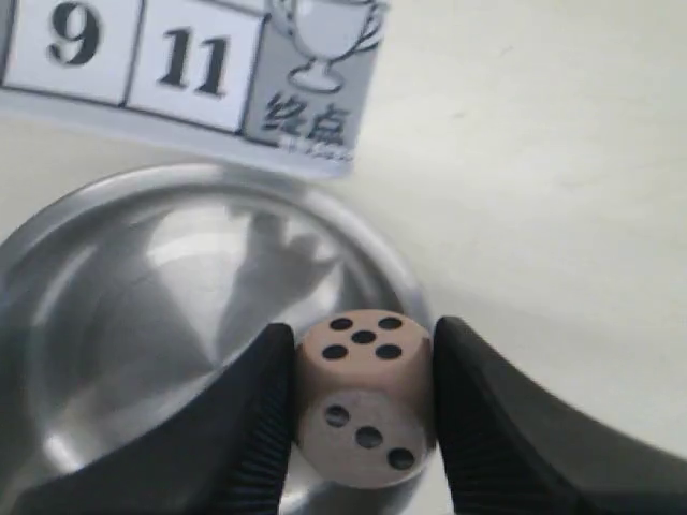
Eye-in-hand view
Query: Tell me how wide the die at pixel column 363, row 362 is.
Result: 2.8 centimeters
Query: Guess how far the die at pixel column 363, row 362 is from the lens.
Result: 10.7 centimeters
